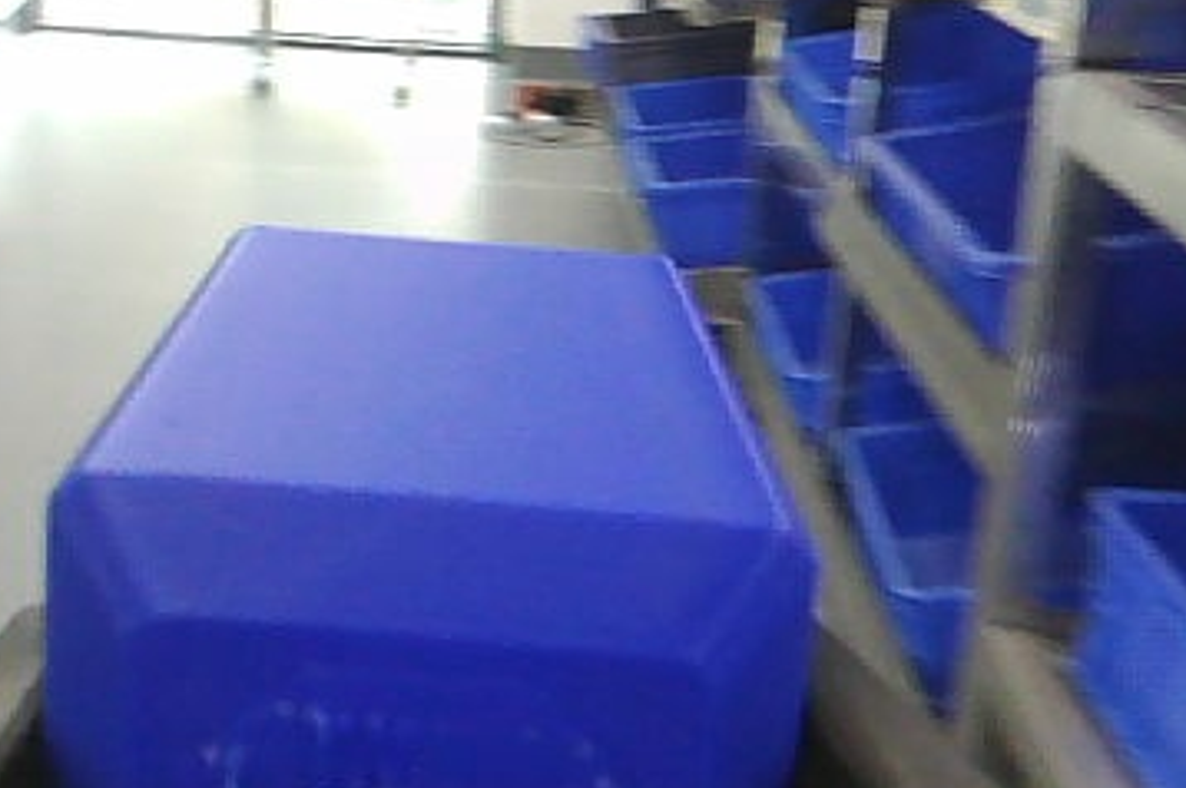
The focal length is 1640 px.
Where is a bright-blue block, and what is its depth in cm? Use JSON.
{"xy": [429, 442], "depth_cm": 10.8}
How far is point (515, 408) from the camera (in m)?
0.12
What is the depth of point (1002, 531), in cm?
144.3
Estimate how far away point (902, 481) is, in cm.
210.9
